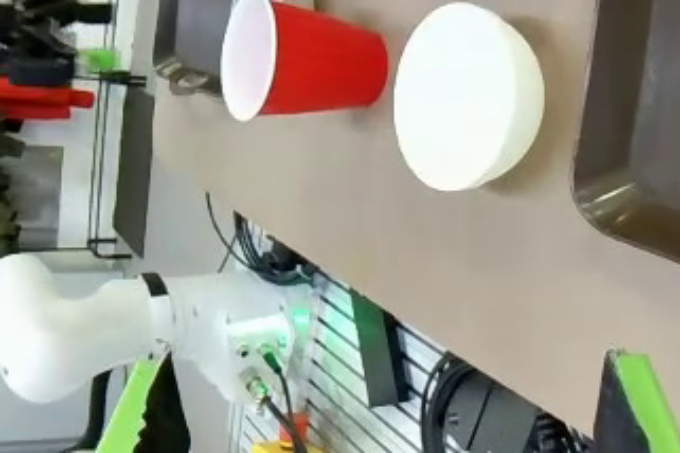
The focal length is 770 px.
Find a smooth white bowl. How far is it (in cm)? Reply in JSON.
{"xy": [471, 77], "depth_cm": 44.4}
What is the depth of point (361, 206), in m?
0.621
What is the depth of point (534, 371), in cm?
45.2
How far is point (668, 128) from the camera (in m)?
0.375
